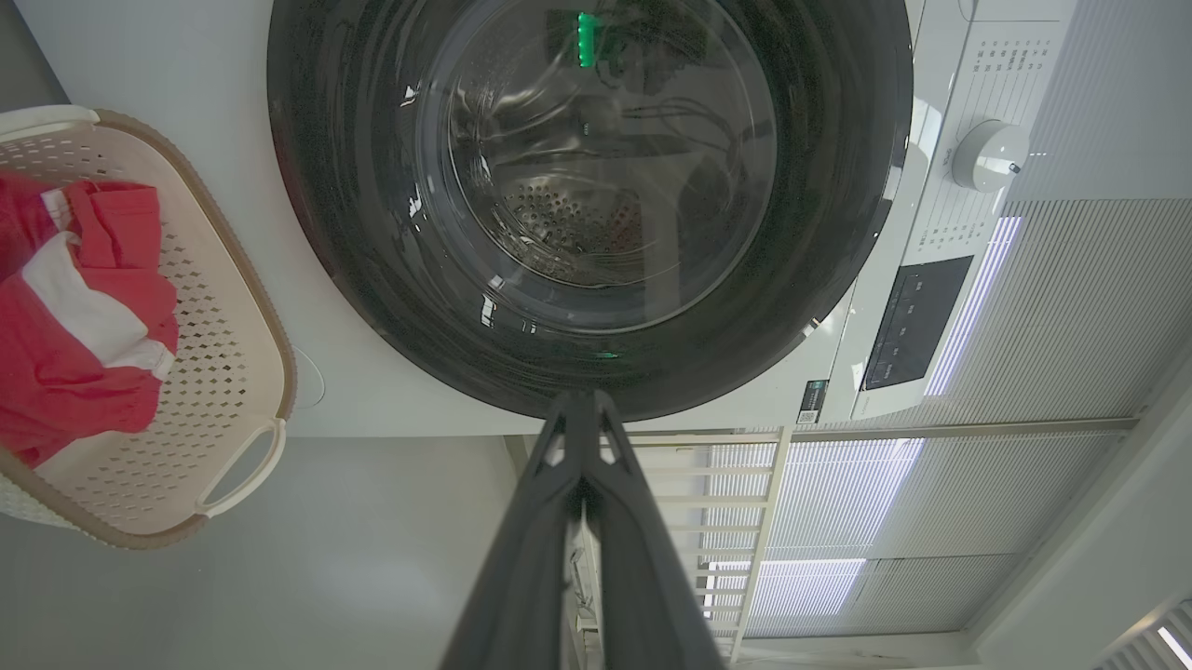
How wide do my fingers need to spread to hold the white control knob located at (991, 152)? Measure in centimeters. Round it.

around 5 cm

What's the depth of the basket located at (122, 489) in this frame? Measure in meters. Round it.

around 0.33 m

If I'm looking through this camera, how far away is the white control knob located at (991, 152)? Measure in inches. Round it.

around 13 in

